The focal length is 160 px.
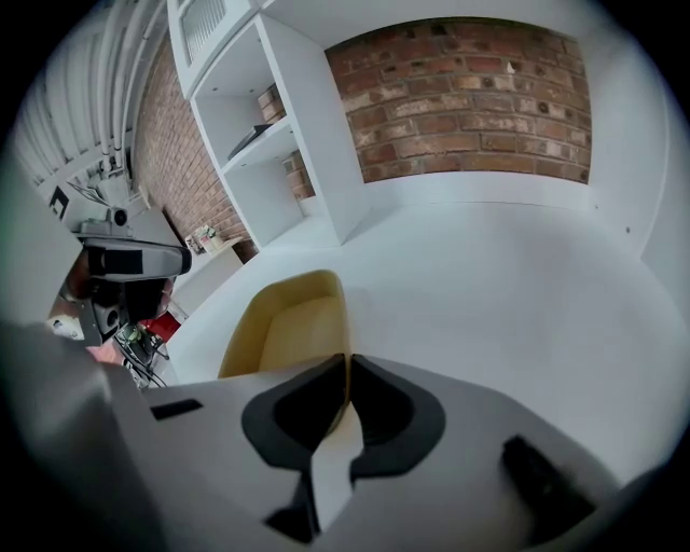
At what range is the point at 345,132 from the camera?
0.335 meters

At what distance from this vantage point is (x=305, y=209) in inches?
22.96

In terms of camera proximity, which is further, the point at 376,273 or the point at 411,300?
the point at 376,273

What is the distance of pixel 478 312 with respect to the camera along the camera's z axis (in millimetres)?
146

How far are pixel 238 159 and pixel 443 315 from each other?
0.473m

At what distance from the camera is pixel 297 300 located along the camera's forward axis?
0.671 ft

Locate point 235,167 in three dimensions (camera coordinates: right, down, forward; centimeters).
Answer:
(-28.4, -26.7, 32.3)

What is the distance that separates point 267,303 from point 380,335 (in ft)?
0.469

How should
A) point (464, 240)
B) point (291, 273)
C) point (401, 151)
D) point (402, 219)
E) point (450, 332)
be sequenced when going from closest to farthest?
point (450, 332) < point (464, 240) < point (291, 273) < point (402, 219) < point (401, 151)

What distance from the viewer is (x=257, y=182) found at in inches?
16.47

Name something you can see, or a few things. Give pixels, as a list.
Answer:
- brick wall (463, 98)

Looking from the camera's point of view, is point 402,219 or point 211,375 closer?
point 211,375

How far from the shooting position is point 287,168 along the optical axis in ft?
1.897

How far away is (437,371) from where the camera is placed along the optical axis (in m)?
0.118

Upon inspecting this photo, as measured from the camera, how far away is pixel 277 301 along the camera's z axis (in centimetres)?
20.1

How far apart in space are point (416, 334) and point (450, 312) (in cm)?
4.7

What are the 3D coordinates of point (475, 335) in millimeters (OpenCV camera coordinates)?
(125, 62, 128)

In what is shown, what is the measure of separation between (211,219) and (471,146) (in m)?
1.568
